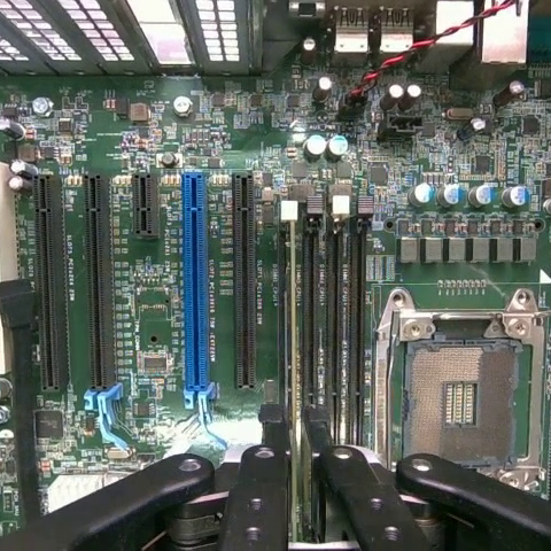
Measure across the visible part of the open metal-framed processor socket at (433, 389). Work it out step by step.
Physical size ~ 7.8 cm
Opposite edges: (373, 389), (544, 389)
Apparent size = 544 - 373 = 171 px
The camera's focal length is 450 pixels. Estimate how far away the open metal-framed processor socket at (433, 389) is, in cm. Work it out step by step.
Distance from the camera = focal length * physical size / apparent size = 450 * 7.8 / 171 = 20.5 cm
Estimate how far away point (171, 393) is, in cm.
19.8
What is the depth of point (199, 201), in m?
0.183
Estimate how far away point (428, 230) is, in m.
0.195
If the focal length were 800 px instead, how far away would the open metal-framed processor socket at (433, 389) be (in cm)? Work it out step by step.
Distance from the camera = focal length * physical size / apparent size = 800 * 7.8 / 171 = 36.5 cm
